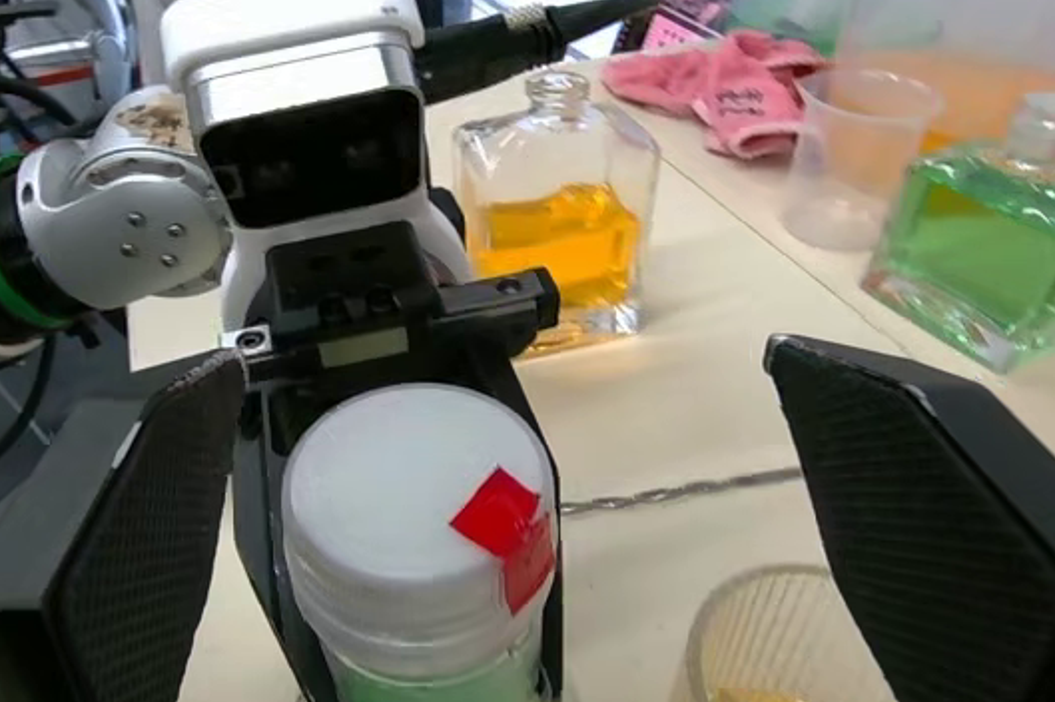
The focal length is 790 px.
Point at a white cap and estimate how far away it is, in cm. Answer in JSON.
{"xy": [399, 595], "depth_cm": 8.7}
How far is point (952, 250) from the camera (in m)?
0.403
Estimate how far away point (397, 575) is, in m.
0.087
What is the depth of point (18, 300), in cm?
24.8
